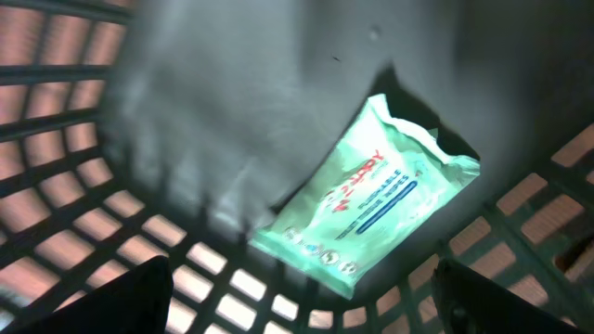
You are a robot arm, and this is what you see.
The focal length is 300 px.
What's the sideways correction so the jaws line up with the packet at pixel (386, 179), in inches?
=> 2.0 in right
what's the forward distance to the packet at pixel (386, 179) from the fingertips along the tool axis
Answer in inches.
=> 3.2 in
